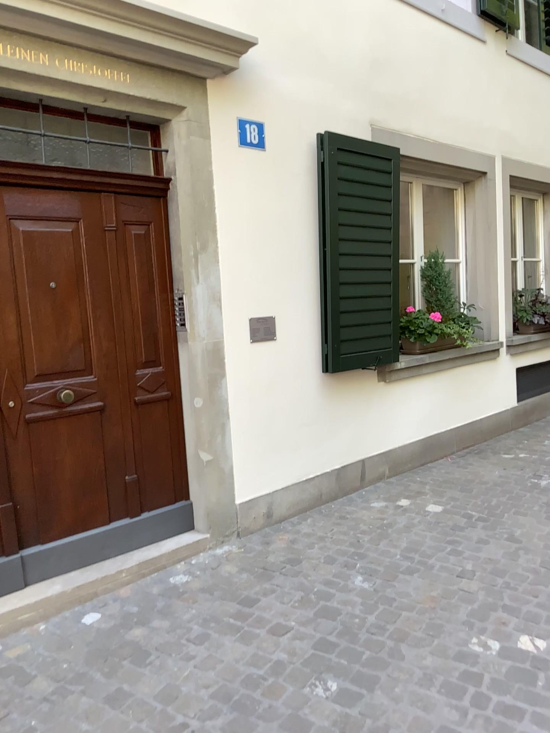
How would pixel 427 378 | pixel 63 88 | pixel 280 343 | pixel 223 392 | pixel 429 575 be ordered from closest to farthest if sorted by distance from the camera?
1. pixel 63 88
2. pixel 429 575
3. pixel 223 392
4. pixel 280 343
5. pixel 427 378

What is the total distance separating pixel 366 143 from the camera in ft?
13.3

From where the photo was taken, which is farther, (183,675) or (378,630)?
(378,630)

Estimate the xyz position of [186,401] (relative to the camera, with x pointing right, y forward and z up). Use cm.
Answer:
(-50, 337, -20)

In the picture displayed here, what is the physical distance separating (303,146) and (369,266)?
0.90 metres

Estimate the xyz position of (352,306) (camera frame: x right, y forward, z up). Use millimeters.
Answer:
(508, 4066, 387)

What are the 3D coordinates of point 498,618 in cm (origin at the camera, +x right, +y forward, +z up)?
(96, 263, -110)

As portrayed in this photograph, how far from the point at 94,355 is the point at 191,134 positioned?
128 cm

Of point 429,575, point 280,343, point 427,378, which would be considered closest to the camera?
point 429,575

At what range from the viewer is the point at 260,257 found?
3.63 metres

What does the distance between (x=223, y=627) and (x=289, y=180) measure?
8.34 feet

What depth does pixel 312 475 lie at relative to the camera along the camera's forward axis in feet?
13.0

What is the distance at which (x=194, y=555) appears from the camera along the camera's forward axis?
10.9ft

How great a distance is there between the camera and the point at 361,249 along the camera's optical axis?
407cm

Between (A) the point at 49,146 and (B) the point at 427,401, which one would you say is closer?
(A) the point at 49,146

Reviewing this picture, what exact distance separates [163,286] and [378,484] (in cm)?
214

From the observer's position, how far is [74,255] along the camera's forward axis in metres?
3.02

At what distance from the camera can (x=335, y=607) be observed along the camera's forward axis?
2.75 m

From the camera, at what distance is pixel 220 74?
10.8ft

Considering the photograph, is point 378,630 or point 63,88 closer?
point 378,630

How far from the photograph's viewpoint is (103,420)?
10.4 ft

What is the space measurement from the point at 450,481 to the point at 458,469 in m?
0.30

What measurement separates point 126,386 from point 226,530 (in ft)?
3.35
